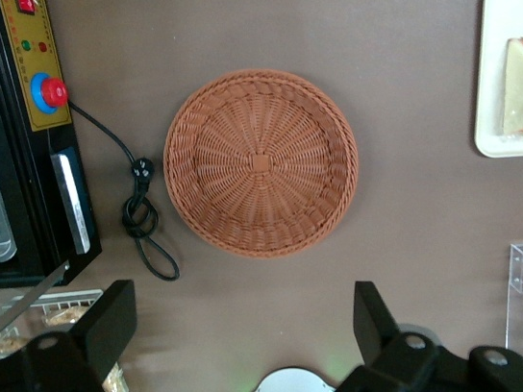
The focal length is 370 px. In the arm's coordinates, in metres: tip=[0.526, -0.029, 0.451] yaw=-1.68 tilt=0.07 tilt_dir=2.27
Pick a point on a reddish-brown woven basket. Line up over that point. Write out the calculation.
Reddish-brown woven basket: pixel (261, 163)
Where the gripper would land: (279, 140)
Offset right in the image ≈ -0.030 m
Offset up in the image ≈ -0.038 m
Image right, in the arm's axes = (cos(yaw), sin(yaw)) = (cos(-1.68), sin(-1.68)) = (-0.109, -0.994)
Image up, in the arm's axes = (-sin(yaw), cos(yaw)) = (0.994, -0.109)
Move = offset right × image right + offset up × image up = -0.030 × (-0.109, -0.994) + (-0.038) × (0.994, -0.109) = (-0.035, 0.034) m
Target = tip + move = (0.526, -0.029) + (-0.035, 0.034) = (0.491, 0.005) m
Distance to move = √((-0.035)² + 0.034²) = 0.049 m
Already lined up (within 0.02 m)? 0.049 ≥ 0.02, so no
